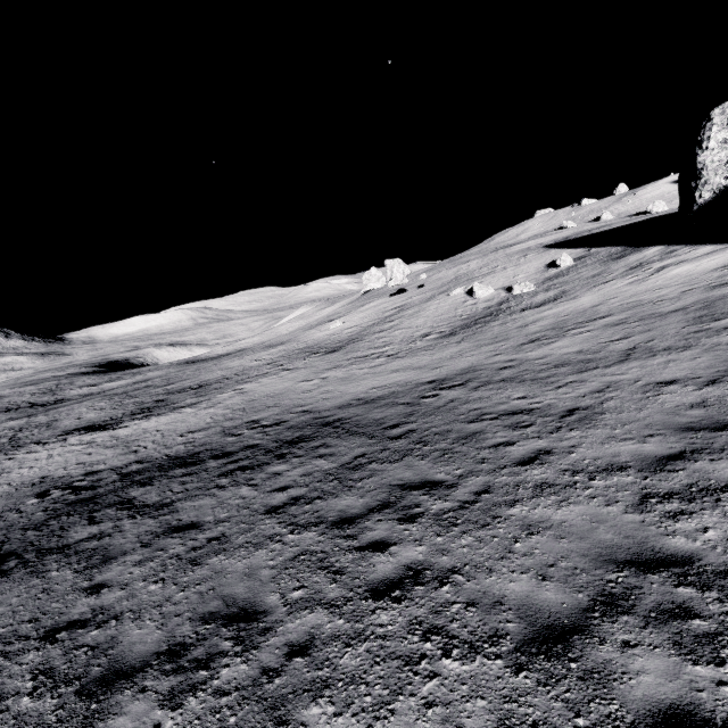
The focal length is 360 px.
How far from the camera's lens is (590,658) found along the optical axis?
3.74 meters

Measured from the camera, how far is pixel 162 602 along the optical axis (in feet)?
20.9

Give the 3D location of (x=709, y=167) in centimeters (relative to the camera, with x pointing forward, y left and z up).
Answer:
(1998, -1895, 1077)

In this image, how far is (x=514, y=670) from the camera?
381cm

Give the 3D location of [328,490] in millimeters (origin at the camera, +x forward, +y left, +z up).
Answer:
(8898, 876, -3101)

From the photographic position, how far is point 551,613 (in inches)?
170

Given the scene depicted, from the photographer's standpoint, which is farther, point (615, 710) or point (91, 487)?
point (91, 487)

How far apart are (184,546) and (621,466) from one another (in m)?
9.03

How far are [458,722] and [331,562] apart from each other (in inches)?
123

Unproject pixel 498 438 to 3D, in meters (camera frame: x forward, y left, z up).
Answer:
(9.05, -3.35, -1.85)

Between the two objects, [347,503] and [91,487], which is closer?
[347,503]

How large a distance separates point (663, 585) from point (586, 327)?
549 inches

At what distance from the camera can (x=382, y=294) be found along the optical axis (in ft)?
211

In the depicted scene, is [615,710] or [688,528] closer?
[615,710]

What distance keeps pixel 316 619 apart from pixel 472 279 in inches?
1631

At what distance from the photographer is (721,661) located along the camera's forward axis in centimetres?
342

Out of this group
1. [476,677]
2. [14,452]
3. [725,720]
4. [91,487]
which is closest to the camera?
[725,720]

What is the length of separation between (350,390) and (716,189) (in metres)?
22.8

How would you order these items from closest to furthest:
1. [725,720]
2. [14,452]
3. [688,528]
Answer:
1. [725,720]
2. [688,528]
3. [14,452]

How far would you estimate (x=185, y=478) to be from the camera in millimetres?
12539

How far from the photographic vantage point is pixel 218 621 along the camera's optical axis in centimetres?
557

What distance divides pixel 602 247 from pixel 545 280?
22.6 feet

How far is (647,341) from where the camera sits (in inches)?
484
